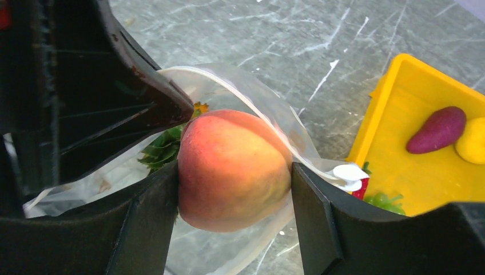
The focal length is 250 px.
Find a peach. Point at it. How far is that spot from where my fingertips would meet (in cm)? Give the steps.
Where the fingertips would meet: at (237, 167), depth ~ 14.9 cm
Peach: at (234, 156), depth ~ 12.2 cm
Ahead = object depth - fingertip depth = 12.2 - 14.9 = -2.7 cm
Right of the fingertips ~ 0.0 cm
Down from the fingertips ~ -0.9 cm
Straight-line distance = sqrt(ahead**2 + right**2 + down**2) = sqrt((-2.7)**2 + 0.0**2 + (-0.9)**2) = 2.8 cm
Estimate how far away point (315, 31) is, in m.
0.444
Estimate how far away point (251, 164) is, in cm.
12.3
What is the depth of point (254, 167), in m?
0.124
